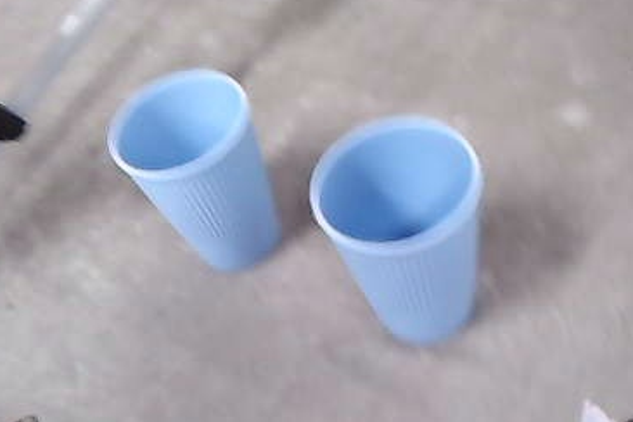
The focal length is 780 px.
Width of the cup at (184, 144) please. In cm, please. Around 7 cm
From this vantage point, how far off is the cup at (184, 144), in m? Around 0.48 m
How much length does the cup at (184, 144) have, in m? Around 0.12 m
